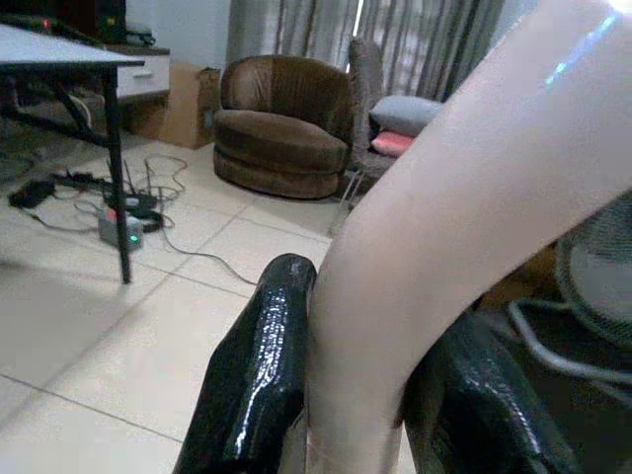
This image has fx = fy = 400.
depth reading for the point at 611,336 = 79.8 cm.
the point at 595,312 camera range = 78.8 cm.
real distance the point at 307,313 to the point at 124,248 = 121.3 cm.
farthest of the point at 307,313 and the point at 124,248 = The point at 124,248.
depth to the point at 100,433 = 81.1 cm.
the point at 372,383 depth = 6.8 cm.
